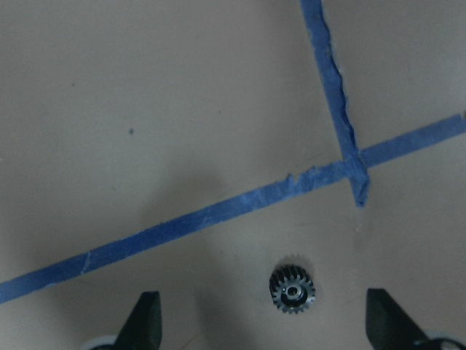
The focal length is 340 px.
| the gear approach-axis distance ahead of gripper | 1 cm |
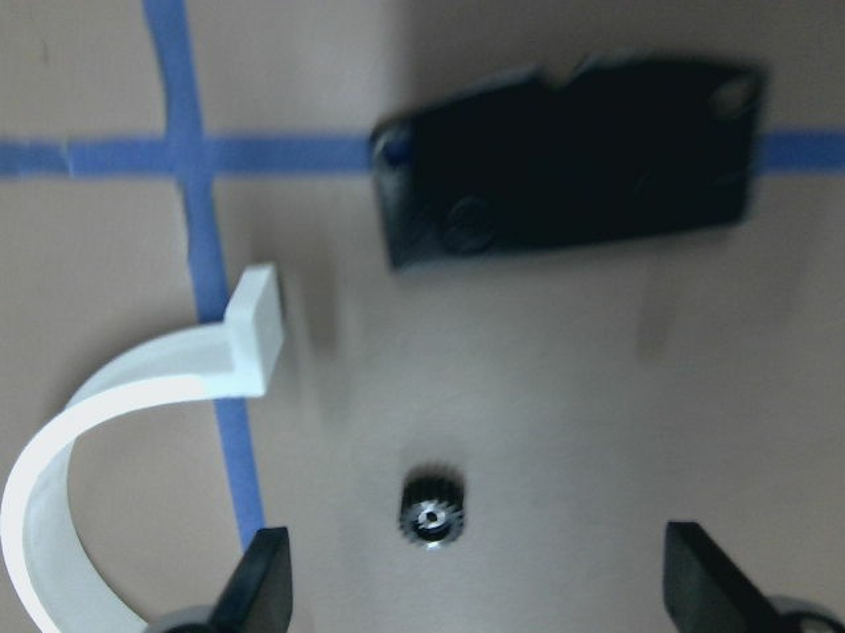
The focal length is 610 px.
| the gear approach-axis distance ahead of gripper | 4 cm |
